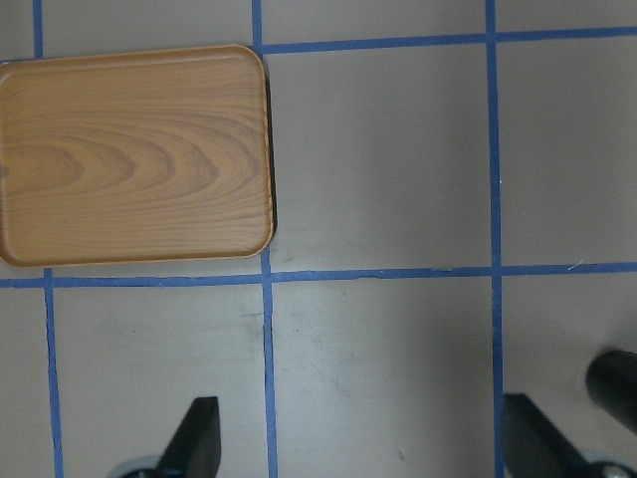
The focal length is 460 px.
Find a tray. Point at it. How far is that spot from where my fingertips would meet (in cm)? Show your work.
Where the fingertips would meet: at (356, 406), depth ~ 16.0 cm
Tray: at (135, 153), depth ~ 49.2 cm
Ahead = object depth - fingertip depth = 49.2 - 16.0 = 33.2 cm
Right of the fingertips ~ -21.2 cm
Down from the fingertips ~ -14.9 cm
Total distance = sqrt(ahead**2 + right**2 + down**2) = sqrt(33.2**2 + (-21.2)**2 + (-14.9)**2) = 42.1 cm
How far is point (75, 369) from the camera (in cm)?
50.7
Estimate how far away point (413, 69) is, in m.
0.477
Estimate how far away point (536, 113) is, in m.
0.472
